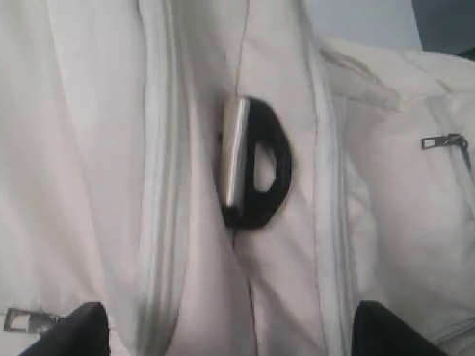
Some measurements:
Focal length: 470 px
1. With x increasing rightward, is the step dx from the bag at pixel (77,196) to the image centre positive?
yes
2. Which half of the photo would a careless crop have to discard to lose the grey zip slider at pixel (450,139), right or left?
right
